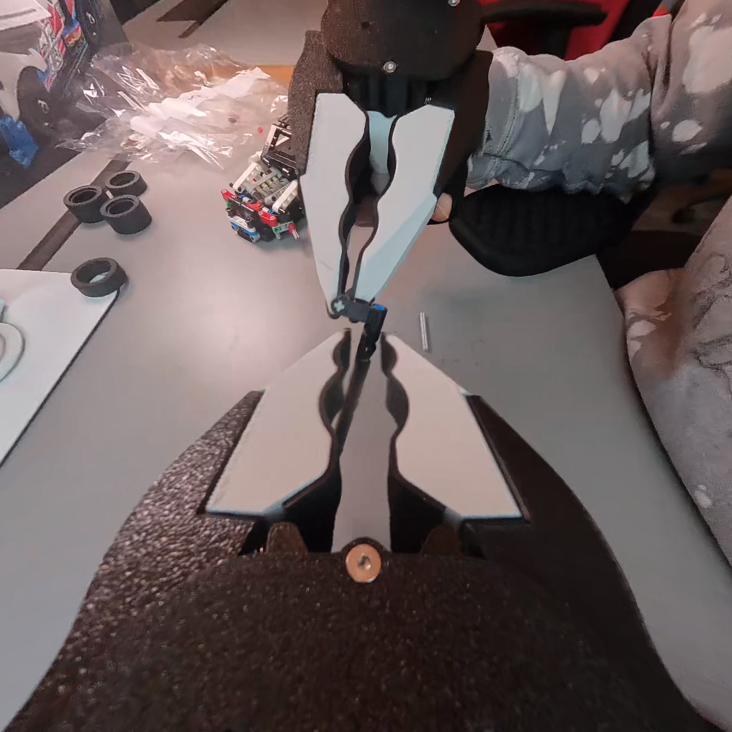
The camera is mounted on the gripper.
(1) distance from camera to the small black connector assembly near (370, 323) (inches)? Reply in plain English.
Solution: The range from the camera to the small black connector assembly near (370, 323) is 5.4 inches.
(2) Report the point-to-point distance between the grey table near (198, 356) and the small black connector assembly near (370, 323). Measure in inches. Reply in plain English.
Solution: The estimated distance from the small black connector assembly near (370, 323) to the grey table near (198, 356) is 7.8 inches.
(3) Check if the spot at pixel (642, 196) is closer to camera than the grey table near (198, 356).
Solution: No
(4) Range to the spot at pixel (126, 223) (inches)? Reply in plain English.
Solution: The estimated depth of the spot at pixel (126, 223) from the camera is 13.6 inches.
(5) What depth does the camera see the part-built model car near (265, 198) at (inches)? Reply in plain English.
Solution: The distance between the lens and the part-built model car near (265, 198) is 12.8 inches.
(6) Tell me which of the spot at pixel (504, 346) and the spot at pixel (291, 433) sits nearer to the lens. Reply in plain English.
Solution: Of the spot at pixel (504, 346) and the spot at pixel (291, 433), the lower depth value goes to the spot at pixel (291, 433).
